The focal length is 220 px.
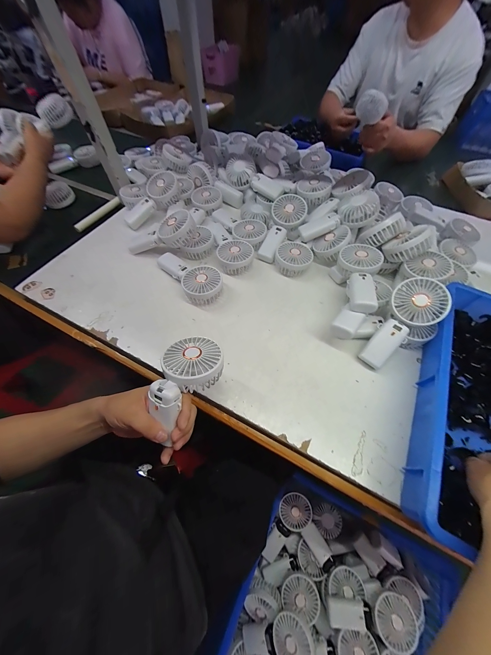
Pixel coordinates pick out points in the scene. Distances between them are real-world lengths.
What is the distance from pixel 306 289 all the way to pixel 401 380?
0.266m

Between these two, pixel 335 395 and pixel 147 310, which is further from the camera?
pixel 147 310

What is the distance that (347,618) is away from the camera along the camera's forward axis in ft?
1.645

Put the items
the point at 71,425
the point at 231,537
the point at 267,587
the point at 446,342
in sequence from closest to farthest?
the point at 71,425 < the point at 446,342 < the point at 231,537 < the point at 267,587

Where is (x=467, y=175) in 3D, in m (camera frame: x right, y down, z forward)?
(0.848, -0.580, 0.852)

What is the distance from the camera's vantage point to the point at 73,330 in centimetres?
50.1

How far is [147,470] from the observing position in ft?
1.518

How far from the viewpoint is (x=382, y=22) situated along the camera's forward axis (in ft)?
3.025

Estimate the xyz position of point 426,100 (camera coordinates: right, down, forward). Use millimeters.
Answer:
(737, -922, 904)

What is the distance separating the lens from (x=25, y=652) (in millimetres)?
187

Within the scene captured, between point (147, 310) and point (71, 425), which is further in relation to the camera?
point (147, 310)

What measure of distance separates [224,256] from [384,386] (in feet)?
1.409

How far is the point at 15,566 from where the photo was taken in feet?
0.730

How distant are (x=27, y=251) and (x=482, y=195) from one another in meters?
1.446

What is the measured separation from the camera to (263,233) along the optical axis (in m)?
0.564

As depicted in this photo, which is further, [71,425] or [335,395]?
[335,395]

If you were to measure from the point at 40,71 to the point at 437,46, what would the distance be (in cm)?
201.1

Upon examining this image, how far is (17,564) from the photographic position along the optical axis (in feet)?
0.736

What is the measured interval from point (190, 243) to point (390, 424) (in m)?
0.556

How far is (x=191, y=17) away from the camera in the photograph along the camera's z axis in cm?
71.2

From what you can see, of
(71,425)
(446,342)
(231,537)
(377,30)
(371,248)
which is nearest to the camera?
(71,425)

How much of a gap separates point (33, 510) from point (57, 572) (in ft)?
0.237

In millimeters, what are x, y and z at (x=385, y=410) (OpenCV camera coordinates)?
(246, 145, 390)
